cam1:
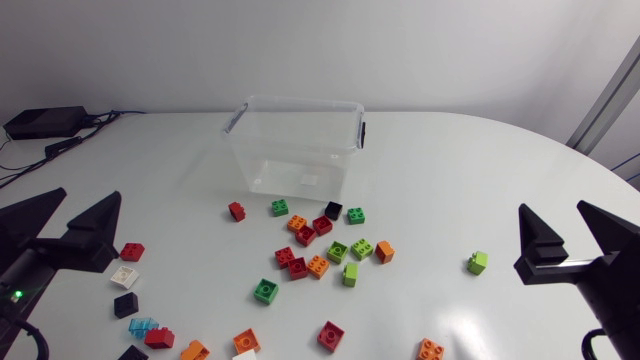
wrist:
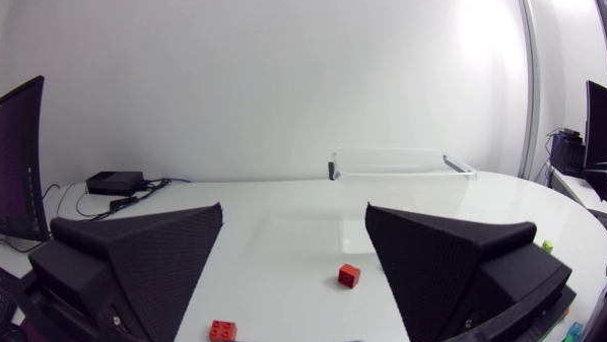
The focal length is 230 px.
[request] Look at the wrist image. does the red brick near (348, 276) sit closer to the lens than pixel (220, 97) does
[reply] Yes.
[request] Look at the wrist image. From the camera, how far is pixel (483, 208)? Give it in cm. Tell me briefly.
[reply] Its depth is about 54.1 cm.
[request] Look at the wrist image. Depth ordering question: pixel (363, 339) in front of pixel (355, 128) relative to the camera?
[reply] Yes.
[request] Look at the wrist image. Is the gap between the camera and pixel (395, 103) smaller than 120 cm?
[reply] Yes.
